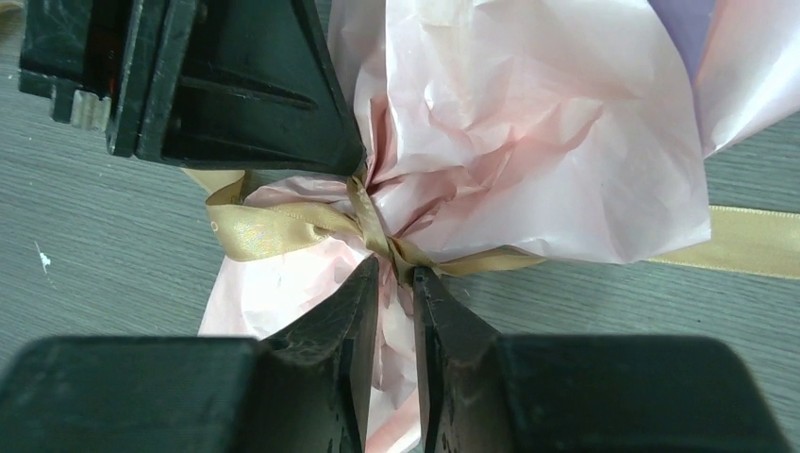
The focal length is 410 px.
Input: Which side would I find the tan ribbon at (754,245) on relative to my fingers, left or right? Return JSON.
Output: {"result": "right"}
